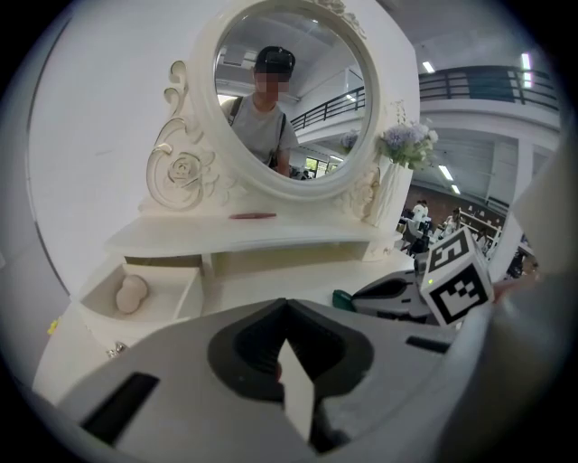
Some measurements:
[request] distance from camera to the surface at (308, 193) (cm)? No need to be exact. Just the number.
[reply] 33
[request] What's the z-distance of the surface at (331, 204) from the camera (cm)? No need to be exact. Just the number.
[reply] 38
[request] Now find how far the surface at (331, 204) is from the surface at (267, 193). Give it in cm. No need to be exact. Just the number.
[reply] 19
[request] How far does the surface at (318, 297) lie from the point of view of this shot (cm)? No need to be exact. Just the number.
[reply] 23
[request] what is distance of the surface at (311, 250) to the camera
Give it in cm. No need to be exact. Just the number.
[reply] 39
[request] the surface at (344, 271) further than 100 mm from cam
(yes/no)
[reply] Yes.
